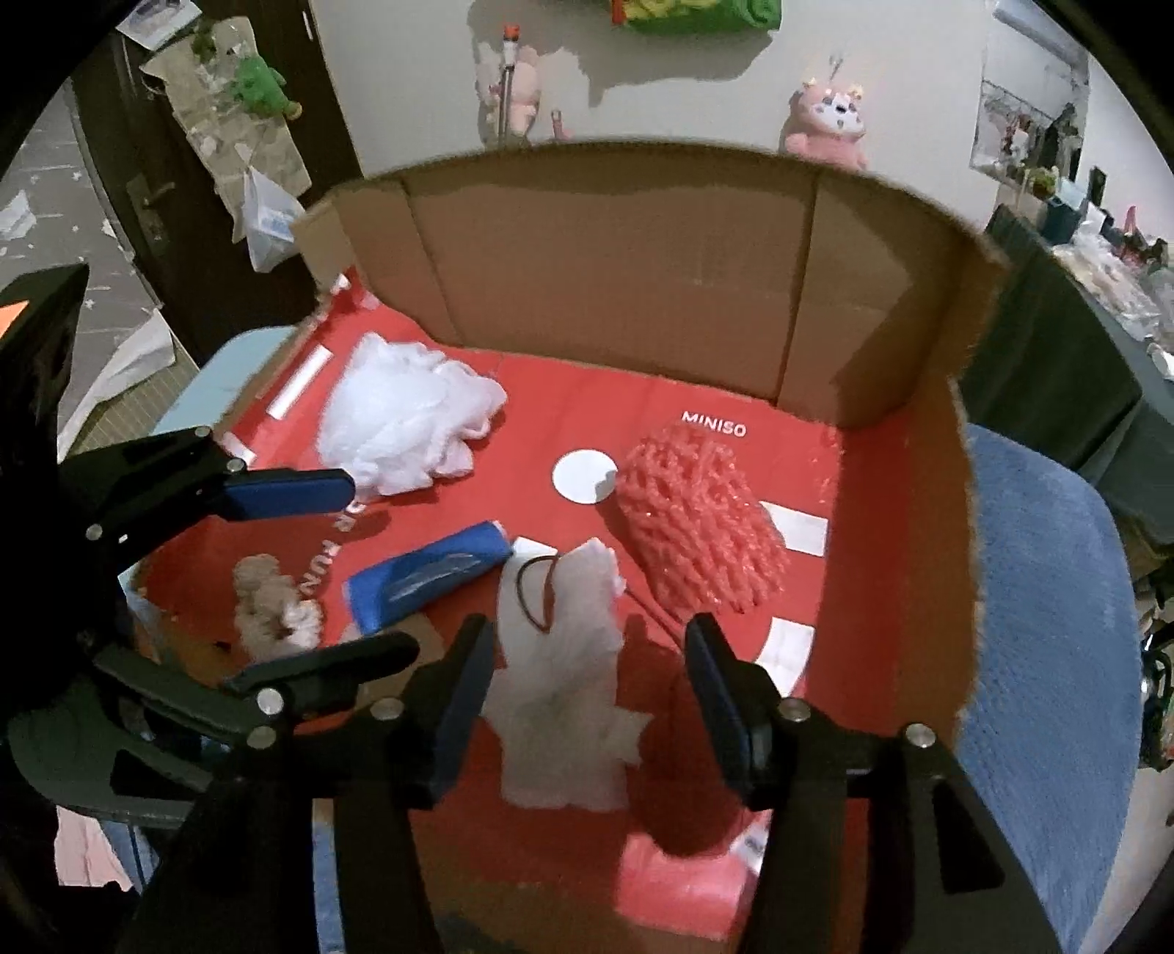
Tapping the cream scrunchie on its left edge sends it which way, away from the centre or toward the centre of the image? -> Toward the centre.
If this photo were printed across a two-page spread, which page would the cream scrunchie be on, right or left? -> Left.
